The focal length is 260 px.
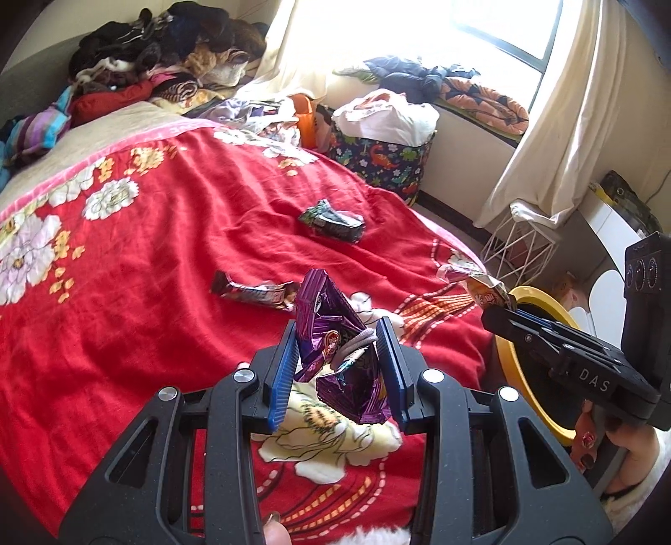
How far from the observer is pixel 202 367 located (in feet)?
0.500

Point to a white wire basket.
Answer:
(520, 247)

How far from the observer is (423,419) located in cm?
6.2

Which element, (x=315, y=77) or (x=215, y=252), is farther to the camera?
(x=315, y=77)

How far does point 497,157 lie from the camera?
113.1 centimetres

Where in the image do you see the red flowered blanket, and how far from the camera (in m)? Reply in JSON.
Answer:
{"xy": [167, 260], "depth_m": 0.210}

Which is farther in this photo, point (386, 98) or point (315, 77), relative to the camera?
point (315, 77)

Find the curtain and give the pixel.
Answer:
(558,138)

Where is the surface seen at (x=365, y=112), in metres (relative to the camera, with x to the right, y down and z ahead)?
(0.133, -0.689, 1.000)

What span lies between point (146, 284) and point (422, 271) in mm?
323

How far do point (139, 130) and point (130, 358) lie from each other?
79.1 cm

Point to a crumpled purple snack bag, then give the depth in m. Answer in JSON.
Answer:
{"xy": [331, 336], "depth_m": 0.106}

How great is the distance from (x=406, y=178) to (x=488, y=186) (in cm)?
54.5

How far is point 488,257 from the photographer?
4.222ft

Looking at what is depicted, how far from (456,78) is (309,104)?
910 millimetres

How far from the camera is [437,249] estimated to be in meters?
0.358

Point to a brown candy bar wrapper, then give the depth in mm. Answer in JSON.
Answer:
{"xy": [256, 291], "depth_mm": 208}

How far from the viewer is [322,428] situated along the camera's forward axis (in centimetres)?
14.8

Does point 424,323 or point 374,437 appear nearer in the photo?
point 374,437

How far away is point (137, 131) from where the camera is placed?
54.5cm

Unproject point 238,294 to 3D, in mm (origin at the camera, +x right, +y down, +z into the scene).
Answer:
(-80, 23, 203)

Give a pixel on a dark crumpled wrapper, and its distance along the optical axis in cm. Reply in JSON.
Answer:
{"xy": [333, 220], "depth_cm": 31.4}

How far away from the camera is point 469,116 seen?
43.85 inches
